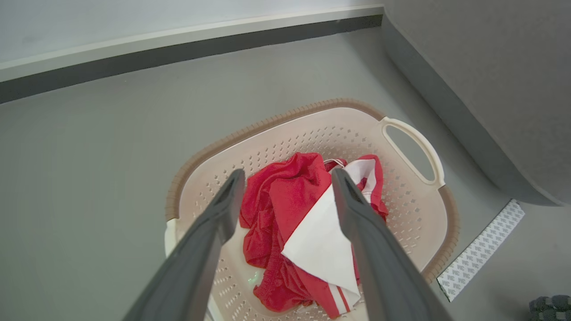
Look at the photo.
Question: From the camera, how far is pixel x=459, y=195? (Unit: cm)
Answer: 42.3 centimetres

Question: Need depth of the basket at x=415, y=214 from the camera. (Unit: cm)
Not visible? Then just say 'NOT_FOUND'.
Answer: 27.6 centimetres

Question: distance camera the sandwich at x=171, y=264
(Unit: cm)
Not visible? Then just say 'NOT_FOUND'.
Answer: NOT_FOUND

Question: Ranking pixel x=377, y=97 and pixel x=270, y=177 by distance from the camera, which comes out farther?
Answer: pixel x=377, y=97

